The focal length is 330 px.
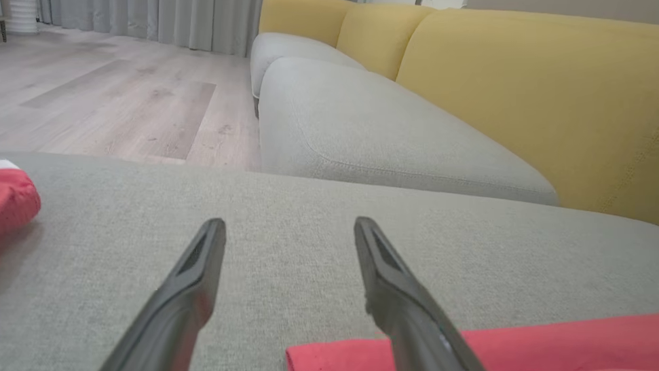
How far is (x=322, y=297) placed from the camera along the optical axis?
210mm

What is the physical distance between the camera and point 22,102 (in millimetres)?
1226

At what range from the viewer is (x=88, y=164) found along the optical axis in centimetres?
30.6

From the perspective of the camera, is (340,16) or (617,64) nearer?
(617,64)

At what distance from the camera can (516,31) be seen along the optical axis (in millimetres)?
998

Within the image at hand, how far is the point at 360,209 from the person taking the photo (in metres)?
0.334

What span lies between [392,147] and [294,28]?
7.526ft

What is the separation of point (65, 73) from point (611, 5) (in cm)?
239.1

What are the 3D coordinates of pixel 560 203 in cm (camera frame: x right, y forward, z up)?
(49.6, 76.7, -4.0)

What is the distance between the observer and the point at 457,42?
1233 mm

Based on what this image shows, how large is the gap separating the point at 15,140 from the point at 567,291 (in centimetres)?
142.3

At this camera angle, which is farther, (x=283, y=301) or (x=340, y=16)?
(x=340, y=16)

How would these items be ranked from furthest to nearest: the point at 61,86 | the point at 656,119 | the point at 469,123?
the point at 61,86, the point at 469,123, the point at 656,119

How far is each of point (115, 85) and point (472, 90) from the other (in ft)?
5.649

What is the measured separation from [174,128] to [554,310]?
142.1 centimetres

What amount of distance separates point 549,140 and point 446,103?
1.475ft

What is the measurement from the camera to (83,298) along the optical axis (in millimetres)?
164

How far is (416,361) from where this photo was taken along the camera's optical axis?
0.217ft

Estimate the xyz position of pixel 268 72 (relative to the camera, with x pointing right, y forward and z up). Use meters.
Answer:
(-0.253, 1.369, 0.467)

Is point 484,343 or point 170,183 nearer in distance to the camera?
point 484,343

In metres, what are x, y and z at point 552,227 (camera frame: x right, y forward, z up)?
(0.259, 0.413, -0.050)

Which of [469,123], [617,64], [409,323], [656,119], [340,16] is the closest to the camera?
[409,323]

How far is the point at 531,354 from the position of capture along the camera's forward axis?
0.195 meters
